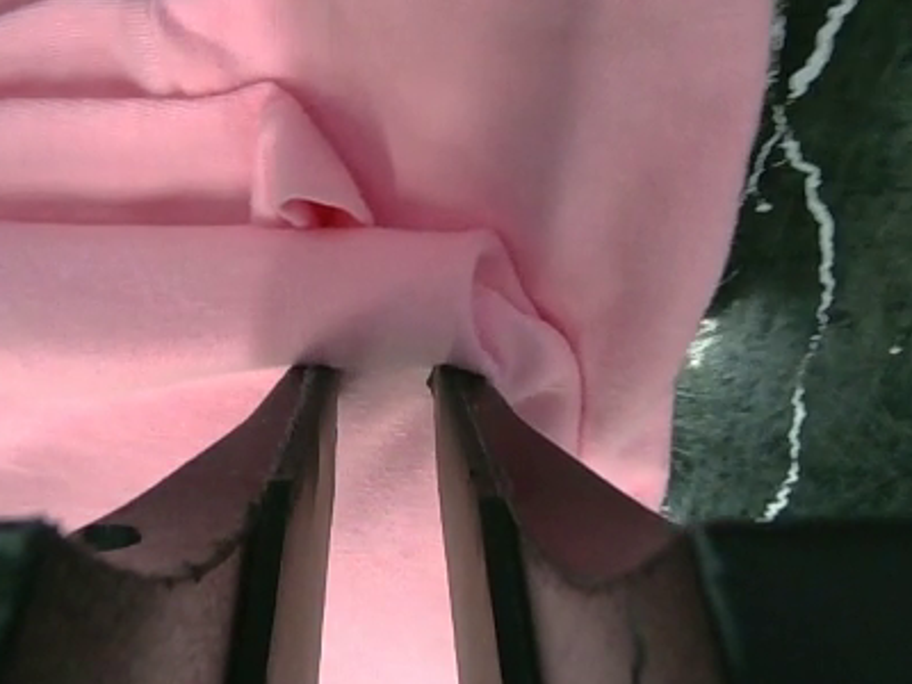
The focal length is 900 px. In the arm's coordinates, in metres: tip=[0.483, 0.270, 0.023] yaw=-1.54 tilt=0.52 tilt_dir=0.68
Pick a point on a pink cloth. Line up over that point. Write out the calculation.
Pink cloth: at (413, 110)
Where the gripper would land: (388, 359)
Error right in the picture ~ 0.002 m
Error up in the picture ~ 0.042 m
Picture right, in the arm's axes = (cos(yaw), sin(yaw)) = (cos(-1.54), sin(-1.54)) = (0.031, -1.000)
Picture up, in the arm's axes = (-sin(yaw), cos(yaw)) = (1.000, 0.031)
Move = error right * picture right + error up * picture up = 0.002 * (0.031, -1.000) + 0.042 * (1.000, 0.031) = (0.042, -0.001) m
Target = tip + move = (0.483, 0.270) + (0.042, -0.001) = (0.525, 0.269) m
Length of the move = sqrt(0.042**2 + (-0.001)**2) = 0.042 m
Lined up before moving (within 0.02 m)? 0.042 >= 0.02, so no
